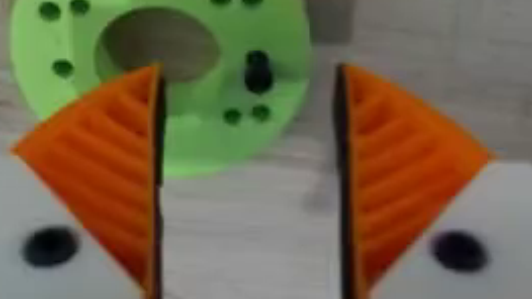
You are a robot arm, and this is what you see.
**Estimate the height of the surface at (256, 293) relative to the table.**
0.0 centimeters

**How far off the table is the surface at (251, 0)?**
1.6 centimeters

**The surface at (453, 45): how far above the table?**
0.0 centimeters

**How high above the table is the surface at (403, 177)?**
11.6 centimeters

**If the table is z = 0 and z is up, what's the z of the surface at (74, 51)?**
2.0 centimeters

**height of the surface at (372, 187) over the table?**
11.7 centimeters

